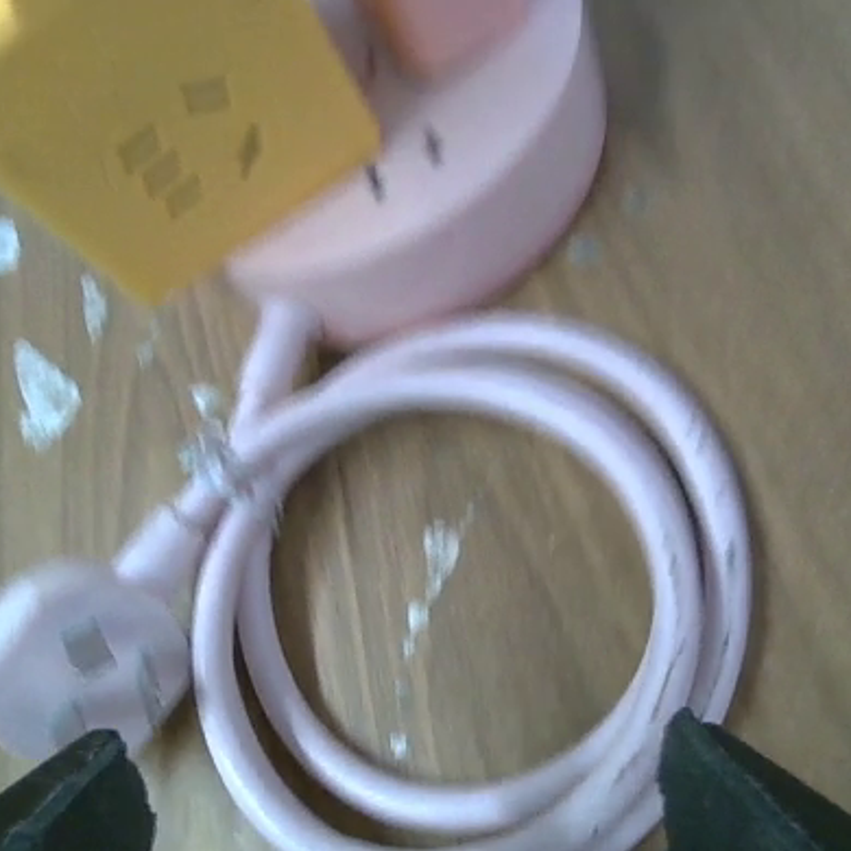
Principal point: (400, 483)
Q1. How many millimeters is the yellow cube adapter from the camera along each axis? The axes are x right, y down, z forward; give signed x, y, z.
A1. (-39, -61, 135)

